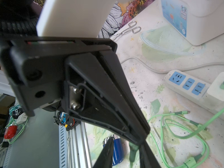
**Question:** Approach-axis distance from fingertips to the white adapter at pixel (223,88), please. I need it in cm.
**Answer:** Roughly 9.4 cm.

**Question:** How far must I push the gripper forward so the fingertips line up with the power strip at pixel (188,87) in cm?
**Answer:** About 16.6 cm, forward only.

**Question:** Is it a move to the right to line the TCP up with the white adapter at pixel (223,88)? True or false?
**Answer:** True.

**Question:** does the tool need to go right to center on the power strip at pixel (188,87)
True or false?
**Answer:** True.

